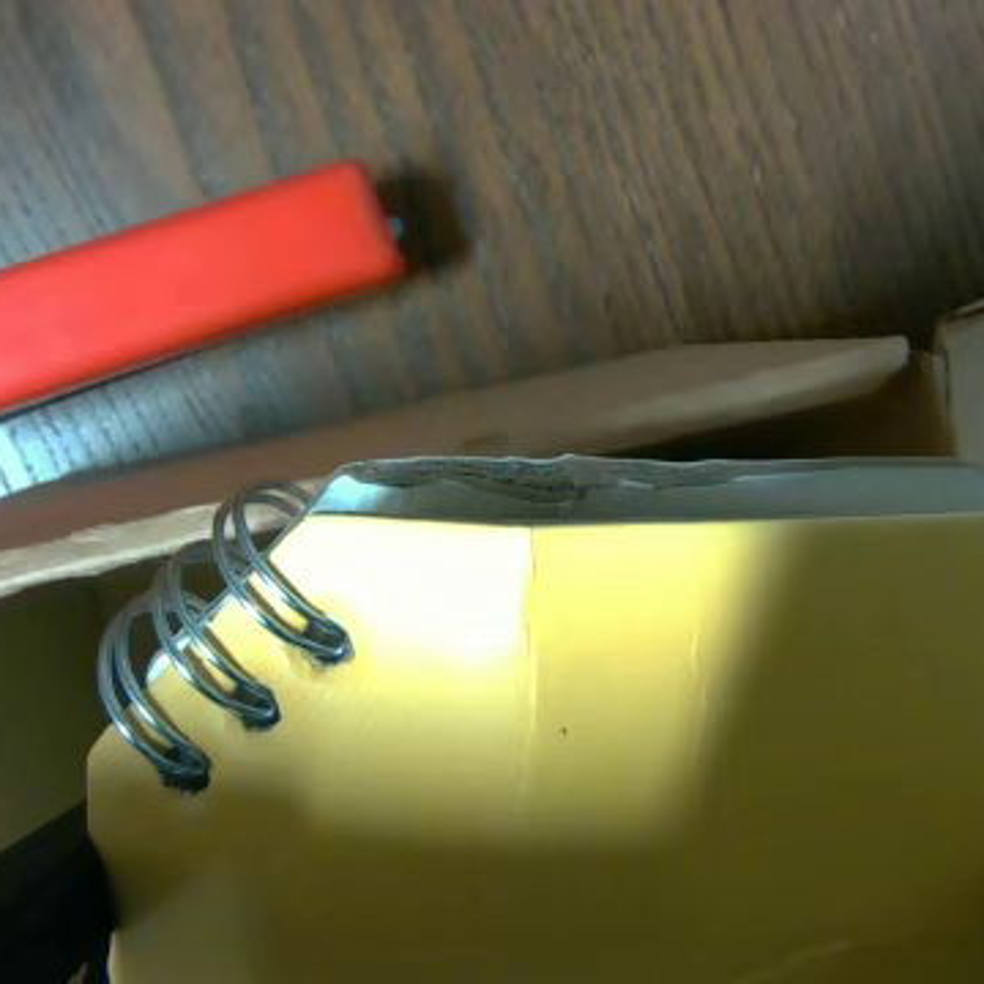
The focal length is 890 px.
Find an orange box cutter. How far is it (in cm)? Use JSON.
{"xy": [132, 299], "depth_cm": 14.3}
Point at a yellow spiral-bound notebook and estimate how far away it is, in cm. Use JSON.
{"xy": [660, 761], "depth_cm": 7.0}
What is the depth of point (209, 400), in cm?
18.2
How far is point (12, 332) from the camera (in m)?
0.139
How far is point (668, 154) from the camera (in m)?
0.192
